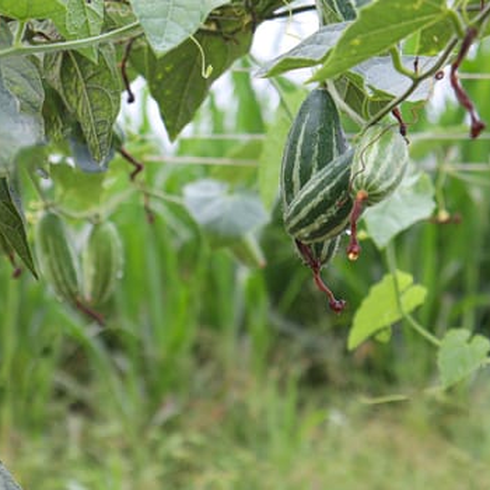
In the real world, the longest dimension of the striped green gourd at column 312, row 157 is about 8.0 centimeters.
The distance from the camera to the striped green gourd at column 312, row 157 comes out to 67.6 centimeters.
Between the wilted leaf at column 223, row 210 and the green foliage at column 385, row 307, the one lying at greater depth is the wilted leaf.
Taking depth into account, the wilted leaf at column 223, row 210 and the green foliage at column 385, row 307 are 22.1 centimeters apart.
